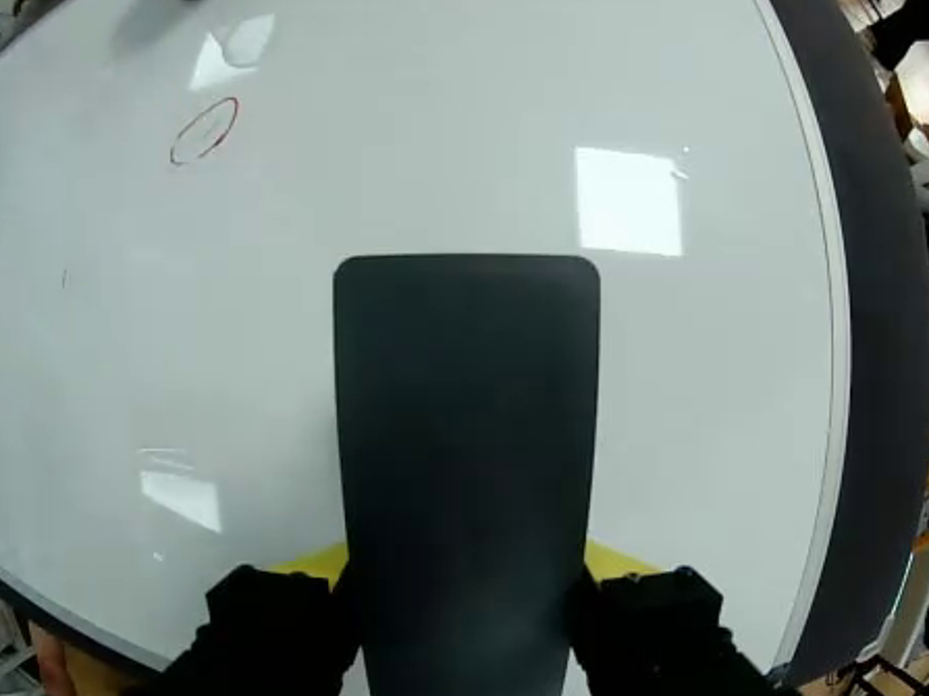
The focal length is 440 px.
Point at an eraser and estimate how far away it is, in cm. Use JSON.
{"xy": [466, 485], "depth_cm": 7.9}
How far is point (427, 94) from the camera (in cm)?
17.1
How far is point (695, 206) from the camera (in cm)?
16.9
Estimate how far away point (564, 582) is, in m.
0.08
